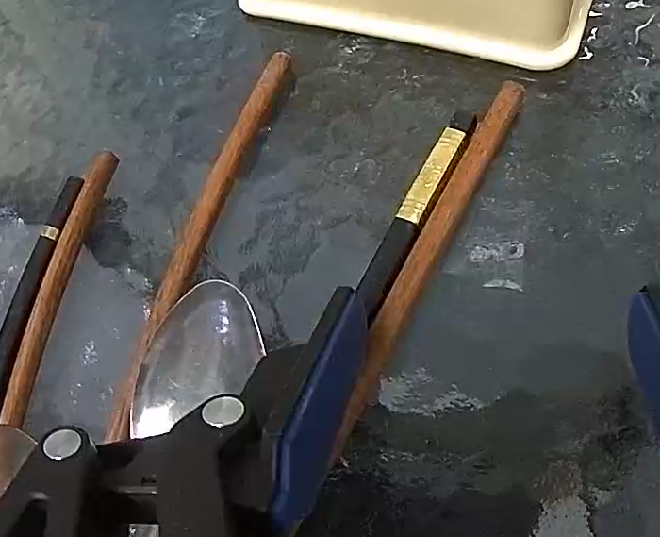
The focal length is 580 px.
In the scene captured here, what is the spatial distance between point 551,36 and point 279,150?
93 millimetres

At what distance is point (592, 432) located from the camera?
0.119 meters

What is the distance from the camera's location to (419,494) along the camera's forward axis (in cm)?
12.3

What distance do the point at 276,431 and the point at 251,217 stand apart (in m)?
0.094

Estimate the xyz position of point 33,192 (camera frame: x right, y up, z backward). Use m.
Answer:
(-0.110, 0.021, -0.193)

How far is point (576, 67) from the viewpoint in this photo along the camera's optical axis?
0.557 feet

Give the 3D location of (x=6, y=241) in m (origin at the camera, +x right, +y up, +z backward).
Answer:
(-0.117, 0.003, -0.185)

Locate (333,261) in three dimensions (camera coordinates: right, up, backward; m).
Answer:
(0.001, 0.002, -0.155)

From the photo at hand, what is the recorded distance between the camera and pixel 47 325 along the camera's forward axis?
6.26 inches

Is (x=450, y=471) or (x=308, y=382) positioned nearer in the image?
(x=308, y=382)

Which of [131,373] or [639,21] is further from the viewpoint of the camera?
[639,21]

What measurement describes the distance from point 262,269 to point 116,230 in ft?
0.175

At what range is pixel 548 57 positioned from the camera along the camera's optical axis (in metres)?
0.167

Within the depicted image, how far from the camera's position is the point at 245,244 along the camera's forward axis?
0.163 m

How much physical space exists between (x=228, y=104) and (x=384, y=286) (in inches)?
3.57

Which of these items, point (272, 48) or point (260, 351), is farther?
point (272, 48)

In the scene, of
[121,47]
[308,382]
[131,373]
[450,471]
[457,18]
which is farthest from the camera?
[121,47]

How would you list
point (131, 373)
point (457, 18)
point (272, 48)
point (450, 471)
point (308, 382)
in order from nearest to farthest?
point (308, 382) → point (450, 471) → point (131, 373) → point (457, 18) → point (272, 48)

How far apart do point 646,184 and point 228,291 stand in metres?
0.115

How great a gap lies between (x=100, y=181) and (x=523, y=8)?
0.145 metres

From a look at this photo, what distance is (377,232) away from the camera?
15.6 cm

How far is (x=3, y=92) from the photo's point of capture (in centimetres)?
22.9

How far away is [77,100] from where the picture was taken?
0.213 metres
